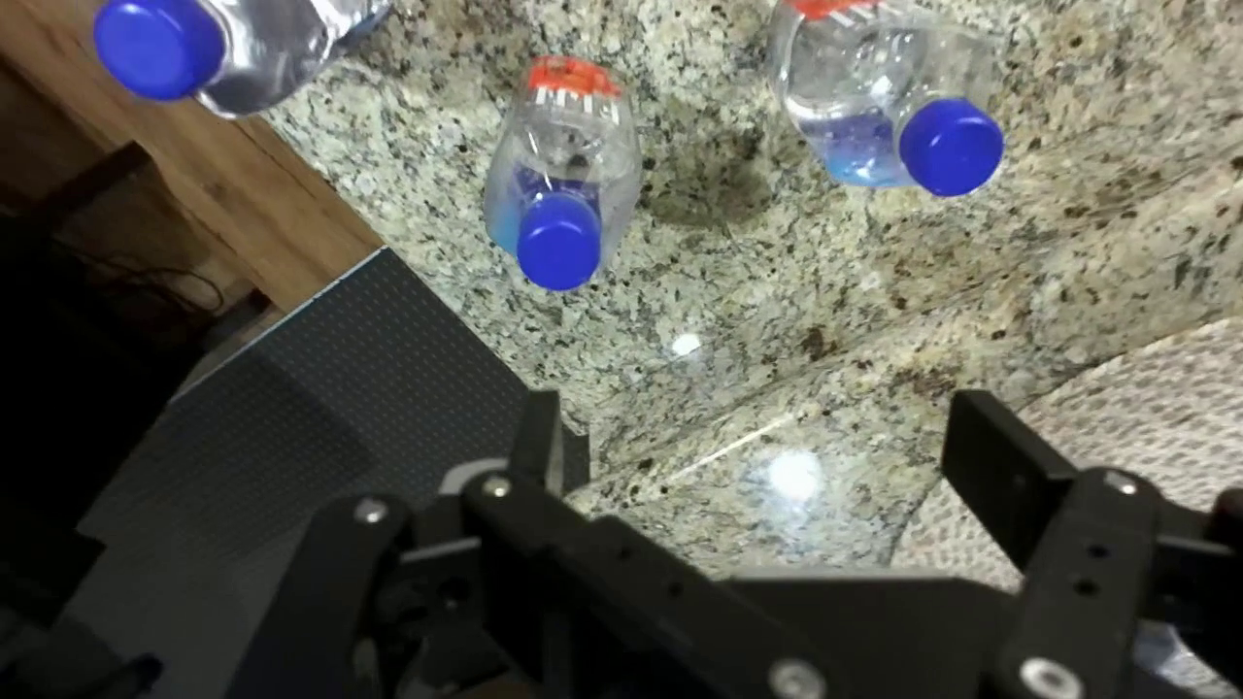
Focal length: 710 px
**Question:** If a level laser beam moves upward across the image from its bottom, which of the similar bottle seen at (882,74) or the speckled-granite ledge seen at (822,278) does it cross first?
**Answer:** the speckled-granite ledge

**Question:** If image x increased to the left instead, would the x of the blue-capped bottle seen at (567,168) minus the x of the similar bottle seen at (882,74) be positive or negative?
**Answer:** positive

**Question:** If this photo were flipped left-to-right, would the blue-capped bottle seen at (567,168) appear to the right or left of the speckled-granite ledge seen at (822,278)?
**Answer:** right

**Question:** Turn the image a quarter turn counterclockwise. Which of the blue cap seen at (952,142) or the speckled-granite ledge seen at (822,278) would then be further right?
**Answer:** the speckled-granite ledge

